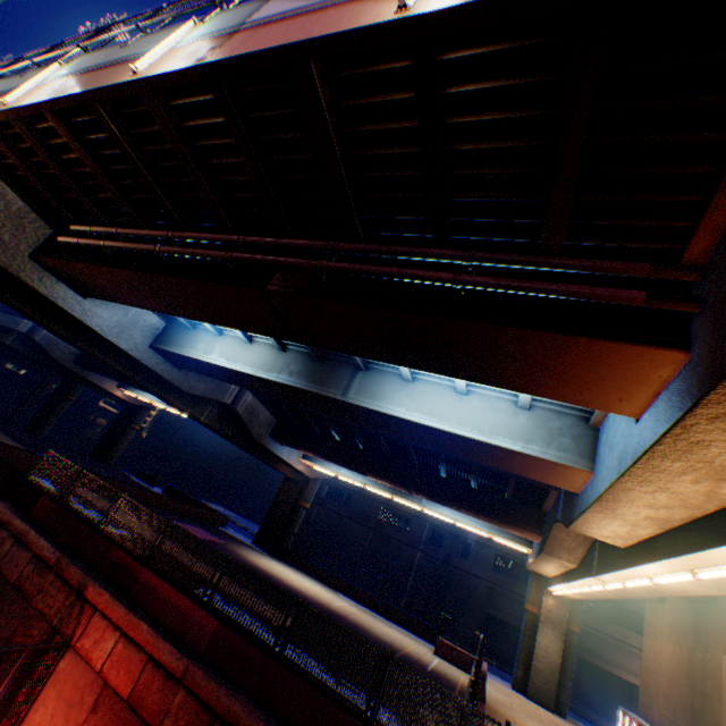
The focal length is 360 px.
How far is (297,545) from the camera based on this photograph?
46.2 m

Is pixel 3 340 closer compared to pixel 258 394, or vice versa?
pixel 258 394

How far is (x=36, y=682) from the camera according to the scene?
9352mm

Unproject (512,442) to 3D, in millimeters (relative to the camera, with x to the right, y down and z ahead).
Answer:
(4077, 2186, 9922)

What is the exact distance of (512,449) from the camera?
986 cm

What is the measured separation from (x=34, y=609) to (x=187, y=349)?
9.59 metres

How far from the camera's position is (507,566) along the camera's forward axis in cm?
3572

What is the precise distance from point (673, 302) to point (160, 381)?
20592 mm

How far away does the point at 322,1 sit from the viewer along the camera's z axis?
541 cm

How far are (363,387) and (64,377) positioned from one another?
5702 centimetres

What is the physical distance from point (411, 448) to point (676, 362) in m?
15.8

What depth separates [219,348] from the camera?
15266mm

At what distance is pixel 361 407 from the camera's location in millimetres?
12047

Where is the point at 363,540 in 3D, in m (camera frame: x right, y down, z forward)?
(0.06, 19.61, 40.09)

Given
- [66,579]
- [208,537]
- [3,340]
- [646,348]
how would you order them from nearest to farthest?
[646,348], [66,579], [208,537], [3,340]

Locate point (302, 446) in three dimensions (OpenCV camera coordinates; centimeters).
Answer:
(-409, 561, 2444)

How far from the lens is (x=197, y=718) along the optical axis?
26.9 feet

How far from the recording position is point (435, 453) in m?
19.5

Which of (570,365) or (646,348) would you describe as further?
(570,365)

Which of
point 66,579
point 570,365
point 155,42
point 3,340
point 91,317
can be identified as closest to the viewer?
point 570,365

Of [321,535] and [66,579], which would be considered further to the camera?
[321,535]

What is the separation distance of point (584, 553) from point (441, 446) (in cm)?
883

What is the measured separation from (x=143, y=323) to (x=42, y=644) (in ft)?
37.5
